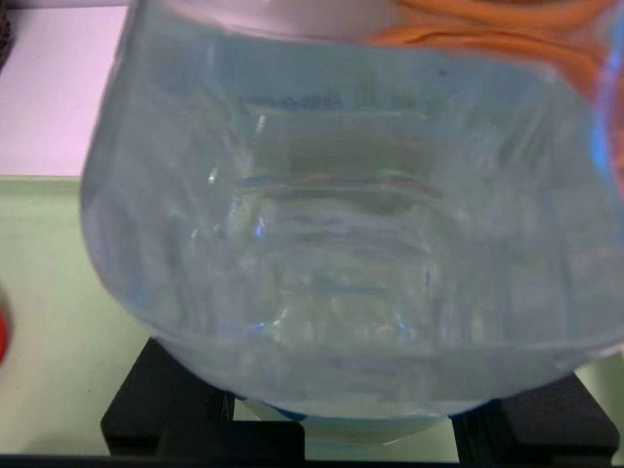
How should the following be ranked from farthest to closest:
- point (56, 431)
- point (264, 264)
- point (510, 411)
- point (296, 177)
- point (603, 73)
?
point (603, 73), point (296, 177), point (264, 264), point (56, 431), point (510, 411)

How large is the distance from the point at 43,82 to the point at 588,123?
318mm

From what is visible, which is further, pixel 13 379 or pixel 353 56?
pixel 353 56

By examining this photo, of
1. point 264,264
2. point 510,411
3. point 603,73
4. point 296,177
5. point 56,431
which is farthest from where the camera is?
point 603,73

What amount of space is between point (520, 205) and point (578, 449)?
152 millimetres

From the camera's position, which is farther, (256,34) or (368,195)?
(256,34)

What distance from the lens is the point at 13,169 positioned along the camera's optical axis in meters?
0.219

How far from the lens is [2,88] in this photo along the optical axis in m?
0.255

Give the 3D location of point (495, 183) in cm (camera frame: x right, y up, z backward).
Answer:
(8.9, 2.4, -20.8)

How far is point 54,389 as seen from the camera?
156 mm

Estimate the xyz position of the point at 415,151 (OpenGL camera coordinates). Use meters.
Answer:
(0.053, 0.042, -0.220)

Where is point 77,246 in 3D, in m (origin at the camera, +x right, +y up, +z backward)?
(-0.108, -0.006, -0.190)

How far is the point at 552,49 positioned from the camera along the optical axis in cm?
25.1

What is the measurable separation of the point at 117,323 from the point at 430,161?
0.540 ft

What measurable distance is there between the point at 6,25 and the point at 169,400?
0.310 m

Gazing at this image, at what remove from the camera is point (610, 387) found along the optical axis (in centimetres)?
14.6

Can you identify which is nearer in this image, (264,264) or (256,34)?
(264,264)

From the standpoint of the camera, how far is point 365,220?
0.198 m

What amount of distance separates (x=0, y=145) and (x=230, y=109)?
0.429 feet

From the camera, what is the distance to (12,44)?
27.7 centimetres

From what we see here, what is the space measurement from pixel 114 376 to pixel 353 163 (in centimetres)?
14.6

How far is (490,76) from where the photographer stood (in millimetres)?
240

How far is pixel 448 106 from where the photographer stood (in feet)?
0.769
